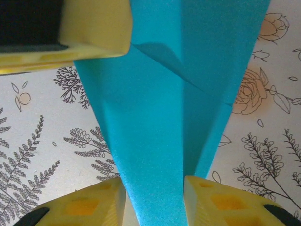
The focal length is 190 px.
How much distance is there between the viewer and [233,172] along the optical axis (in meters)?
0.099

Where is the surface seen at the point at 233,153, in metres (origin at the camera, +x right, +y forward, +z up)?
(0.044, 0.100, -0.022)

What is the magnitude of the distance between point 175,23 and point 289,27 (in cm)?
6.4

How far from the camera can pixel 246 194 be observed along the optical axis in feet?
0.228

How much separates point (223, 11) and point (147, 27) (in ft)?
0.138

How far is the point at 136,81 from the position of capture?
98mm

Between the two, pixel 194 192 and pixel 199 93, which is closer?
pixel 194 192

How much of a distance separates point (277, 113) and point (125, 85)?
8.1cm

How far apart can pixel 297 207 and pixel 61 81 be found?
0.475ft

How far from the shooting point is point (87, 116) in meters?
0.110

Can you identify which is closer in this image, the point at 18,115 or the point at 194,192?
the point at 194,192

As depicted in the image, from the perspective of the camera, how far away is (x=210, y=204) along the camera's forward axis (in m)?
0.064

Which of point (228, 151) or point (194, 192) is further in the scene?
point (228, 151)

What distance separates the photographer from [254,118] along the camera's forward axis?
3.95 inches

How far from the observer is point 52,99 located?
0.113 meters

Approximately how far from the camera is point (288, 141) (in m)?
0.098

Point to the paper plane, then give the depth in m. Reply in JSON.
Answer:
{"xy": [156, 123], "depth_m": 0.098}

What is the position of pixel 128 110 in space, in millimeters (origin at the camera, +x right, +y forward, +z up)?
(-11, 98, 1)
